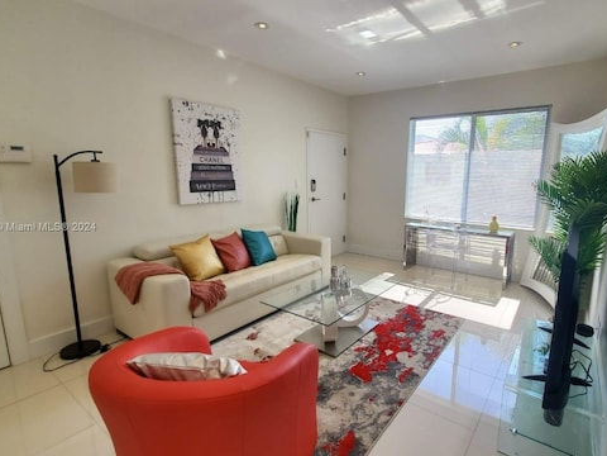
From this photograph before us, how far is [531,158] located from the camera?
3726 mm

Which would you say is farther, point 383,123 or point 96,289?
point 383,123

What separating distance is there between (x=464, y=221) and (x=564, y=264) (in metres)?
3.24

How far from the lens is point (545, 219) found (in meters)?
3.57

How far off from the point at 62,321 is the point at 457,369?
317 centimetres

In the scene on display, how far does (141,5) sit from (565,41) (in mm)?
3763

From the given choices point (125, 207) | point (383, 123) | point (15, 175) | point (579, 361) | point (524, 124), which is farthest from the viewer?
point (383, 123)

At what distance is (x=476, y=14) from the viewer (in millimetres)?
2411

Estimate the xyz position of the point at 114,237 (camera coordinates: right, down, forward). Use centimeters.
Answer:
(-165, 9, 307)

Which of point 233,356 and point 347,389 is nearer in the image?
point 347,389

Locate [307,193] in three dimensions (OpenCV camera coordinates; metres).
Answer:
(0.10, -0.53, 4.92)

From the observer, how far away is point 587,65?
3.22 meters

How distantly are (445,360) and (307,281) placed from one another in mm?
1448

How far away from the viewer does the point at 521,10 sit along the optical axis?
230 centimetres

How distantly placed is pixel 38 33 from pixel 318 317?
2.91m

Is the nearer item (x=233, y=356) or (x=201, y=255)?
(x=233, y=356)

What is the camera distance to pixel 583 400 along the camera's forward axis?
5.44ft

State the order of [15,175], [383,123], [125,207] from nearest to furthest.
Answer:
[15,175] < [125,207] < [383,123]

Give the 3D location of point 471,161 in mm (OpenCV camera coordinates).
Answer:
(2364, -929, 4233)

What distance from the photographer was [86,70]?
9.15 ft

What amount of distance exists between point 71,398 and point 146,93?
98.4 inches

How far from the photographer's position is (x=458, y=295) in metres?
3.62

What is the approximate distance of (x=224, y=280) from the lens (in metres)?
2.95
